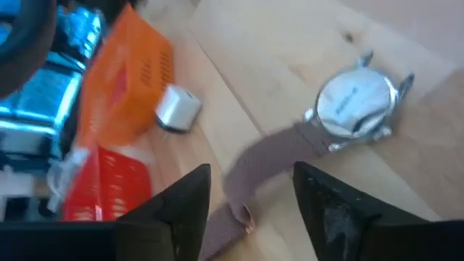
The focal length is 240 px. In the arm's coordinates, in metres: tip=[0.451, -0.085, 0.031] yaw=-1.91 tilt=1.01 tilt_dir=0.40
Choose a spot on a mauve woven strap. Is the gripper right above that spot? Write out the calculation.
Mauve woven strap: at (299, 143)
Going straight down, the gripper lands at: (299, 180)
Gap right in the picture ~ 0.009 m
Gap up in the picture ~ 0.018 m
Picture right, in the arm's axes = (cos(yaw), sin(yaw)) = (cos(-1.91), sin(-1.91)) = (-0.333, -0.943)
Picture up, in the arm's axes = (-sin(yaw), cos(yaw)) = (0.943, -0.333)
Move = gap right * picture right + gap up * picture up = 0.009 * (-0.333, -0.943) + 0.018 * (0.943, -0.333) = (0.014, -0.014) m
New position = tip + move = (0.451, -0.085) + (0.014, -0.014) = (0.465, -0.099) m
Distance to move = sqrt(0.014**2 + (-0.014)**2) = 0.01980 m
Lined up (within 0.02 m)? 0.01980 < 0.02, so yes
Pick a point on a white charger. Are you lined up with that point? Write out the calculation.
White charger: at (179, 106)
Going straight down, the gripper lands at: (299, 180)
Gap right in the picture ~ -0.090 m
Gap up in the picture ~ 0.068 m
Picture right, in the arm's axes = (cos(yaw), sin(yaw)) = (cos(-1.91), sin(-1.91)) = (-0.333, -0.943)
Picture up, in the arm's axes = (-sin(yaw), cos(yaw)) = (0.943, -0.333)
Move = gap right * picture right + gap up * picture up = -0.090 * (-0.333, -0.943) + 0.068 * (0.943, -0.333) = (0.094, 0.062) m
New position = tip + move = (0.451, -0.085) + (0.094, 0.062) = (0.545, -0.023) m
Distance to move = sqrt(0.094**2 + 0.062**2) = 0.113 m
Lined up (within 0.02 m)? 0.113 >= 0.02, so no
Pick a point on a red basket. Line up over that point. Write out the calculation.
Red basket: at (112, 188)
Going straight down, the gripper lands at: (299, 180)
Gap right in the picture ~ -0.159 m
Gap up in the picture ~ 0.003 m
Picture right, in the arm's axes = (cos(yaw), sin(yaw)) = (cos(-1.91), sin(-1.91)) = (-0.333, -0.943)
Picture up, in the arm's axes = (-sin(yaw), cos(yaw)) = (0.943, -0.333)
Move = gap right * picture right + gap up * picture up = -0.159 * (-0.333, -0.943) + 0.003 * (0.943, -0.333) = (0.056, 0.149) m
New position = tip + move = (0.451, -0.085) + (0.056, 0.149) = (0.507, 0.064) m
Distance to move = sqrt(0.056**2 + 0.149**2) = 0.159 m
Lined up to begin with (within 0.02 m)? 0.159 >= 0.02, so no
